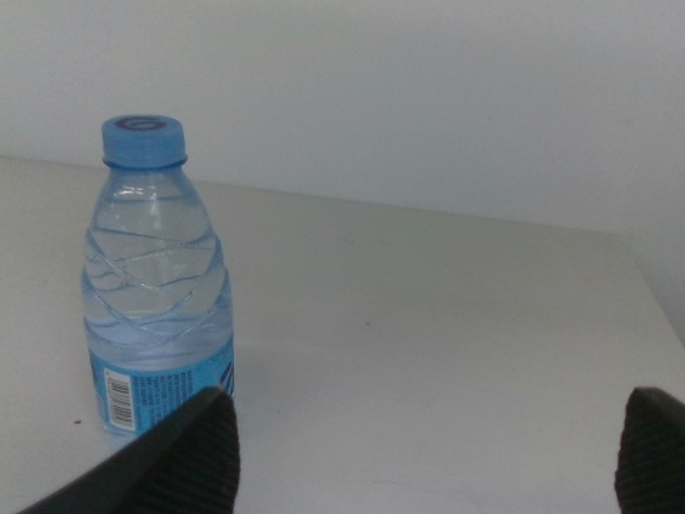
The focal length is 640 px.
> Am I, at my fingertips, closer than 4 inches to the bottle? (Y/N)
N.
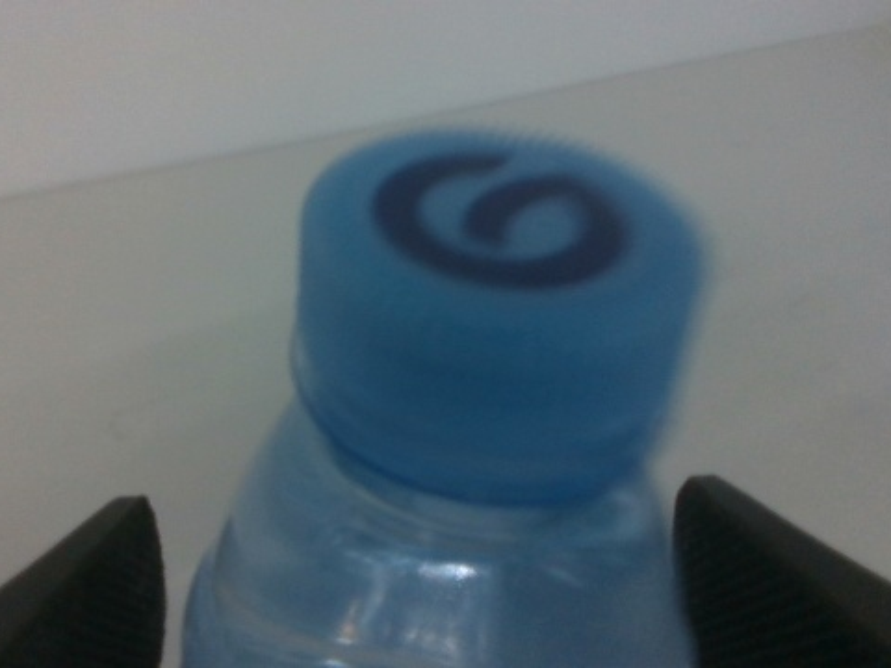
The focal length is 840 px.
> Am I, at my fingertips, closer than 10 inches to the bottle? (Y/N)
Y.
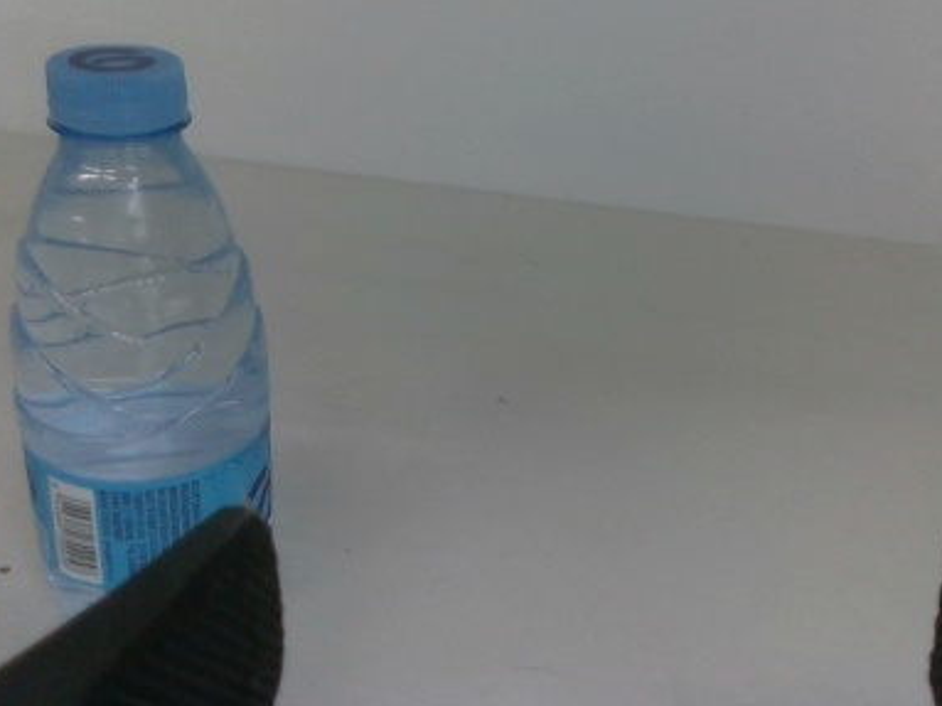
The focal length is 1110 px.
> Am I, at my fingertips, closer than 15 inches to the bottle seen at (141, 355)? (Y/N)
Y.
